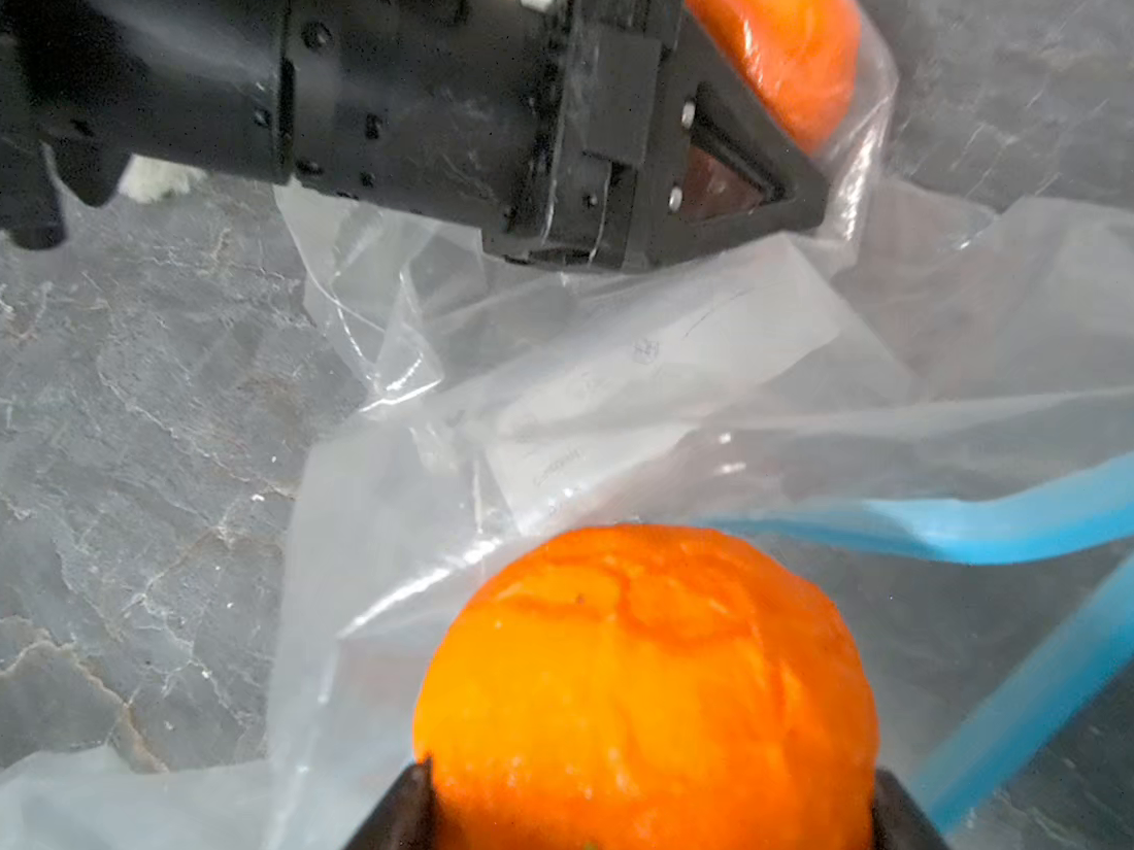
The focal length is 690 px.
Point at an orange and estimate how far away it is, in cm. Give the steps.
Pixel: (645, 709)
Edge pixels: (433, 773), (872, 773)
Size in pixels = 872 - 433 = 439 px
True size: about 5.1 cm
Distance from the camera = focal length * true size / size in pixels = 690 * 5.1 / 439 = 8.0 cm
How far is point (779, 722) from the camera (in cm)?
7.7
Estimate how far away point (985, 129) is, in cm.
26.2
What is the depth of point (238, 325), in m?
0.28
